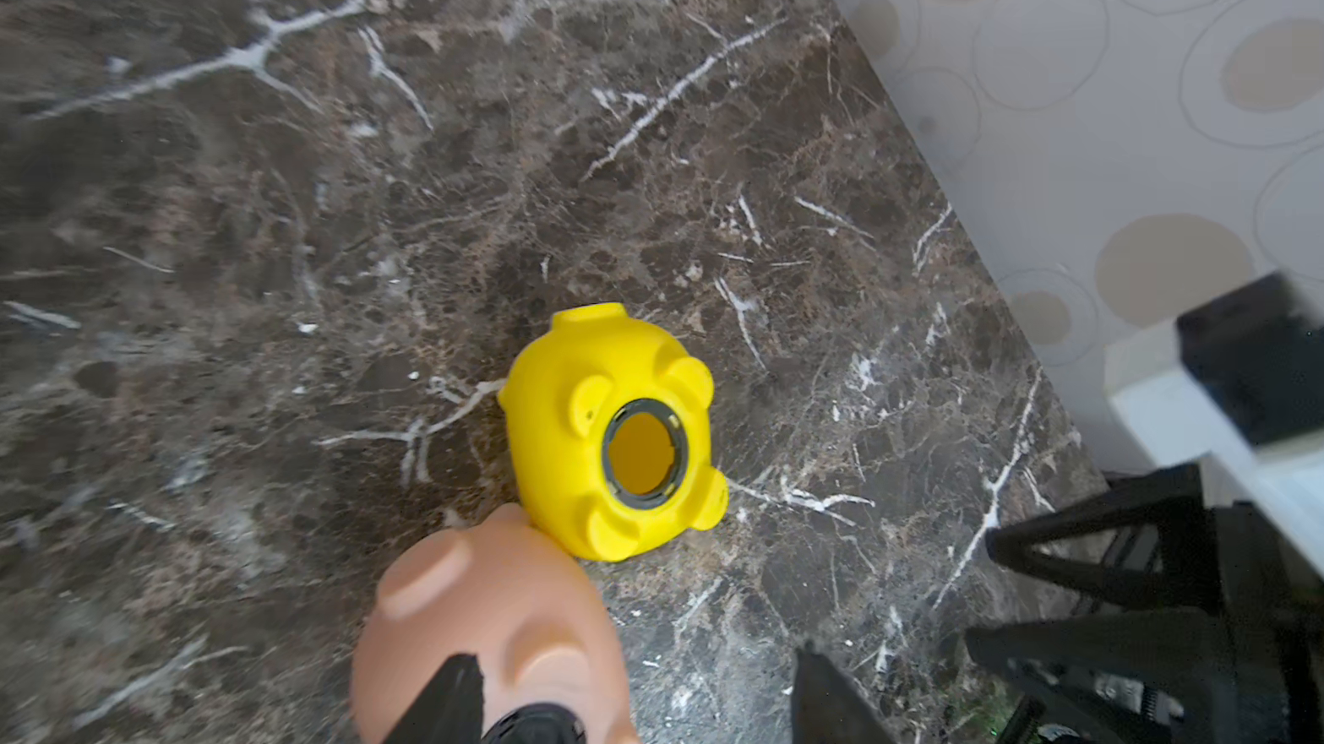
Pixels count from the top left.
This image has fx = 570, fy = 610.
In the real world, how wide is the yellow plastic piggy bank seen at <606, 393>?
~9.4 centimetres
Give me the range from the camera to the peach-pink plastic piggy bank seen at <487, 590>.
~21.2 centimetres
